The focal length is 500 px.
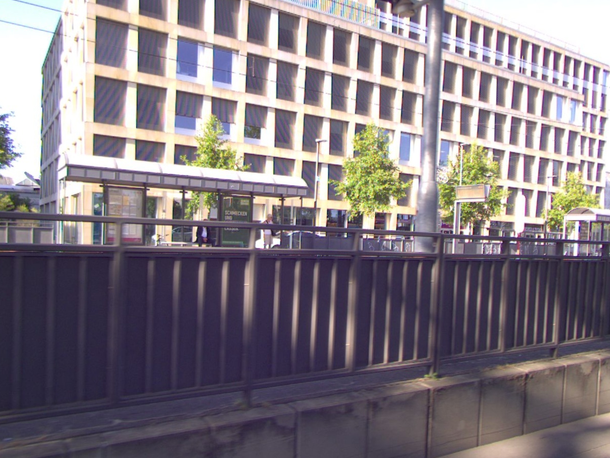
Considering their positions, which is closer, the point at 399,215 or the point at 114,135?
the point at 114,135

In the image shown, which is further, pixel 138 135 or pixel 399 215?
pixel 399 215

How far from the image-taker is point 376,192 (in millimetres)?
37056

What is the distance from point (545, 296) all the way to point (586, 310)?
591mm

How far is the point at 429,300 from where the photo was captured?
3.44 metres

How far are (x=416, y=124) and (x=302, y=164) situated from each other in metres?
39.1

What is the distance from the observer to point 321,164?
43.2 m

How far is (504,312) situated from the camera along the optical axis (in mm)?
3843

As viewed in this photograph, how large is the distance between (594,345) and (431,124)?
260cm

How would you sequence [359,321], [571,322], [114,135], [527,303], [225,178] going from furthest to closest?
1. [114,135]
2. [225,178]
3. [571,322]
4. [527,303]
5. [359,321]

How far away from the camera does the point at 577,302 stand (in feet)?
14.5

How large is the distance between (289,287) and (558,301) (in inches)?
105

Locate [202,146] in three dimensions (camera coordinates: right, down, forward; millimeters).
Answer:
(-6246, -4802, 30451)

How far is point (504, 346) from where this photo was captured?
3887 mm

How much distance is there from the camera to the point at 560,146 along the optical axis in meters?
62.9

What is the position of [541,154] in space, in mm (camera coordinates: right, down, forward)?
(27704, -8388, 61046)

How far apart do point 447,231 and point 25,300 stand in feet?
8.54

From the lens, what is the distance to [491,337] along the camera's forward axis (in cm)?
377

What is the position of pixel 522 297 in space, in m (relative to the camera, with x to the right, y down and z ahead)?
(1.72, 0.52, 4.05)

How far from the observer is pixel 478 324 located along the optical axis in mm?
3727

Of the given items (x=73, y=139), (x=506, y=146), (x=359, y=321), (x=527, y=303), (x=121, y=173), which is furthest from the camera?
(x=506, y=146)

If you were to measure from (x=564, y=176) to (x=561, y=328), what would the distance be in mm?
54243
